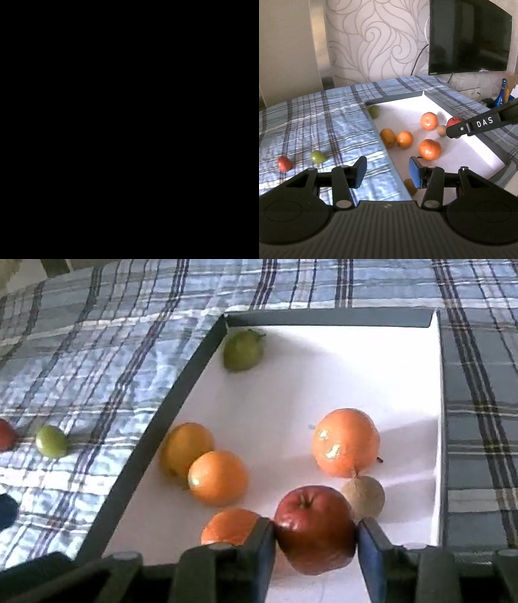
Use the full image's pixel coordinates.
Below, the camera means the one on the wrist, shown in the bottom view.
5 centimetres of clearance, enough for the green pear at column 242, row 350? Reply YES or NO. YES
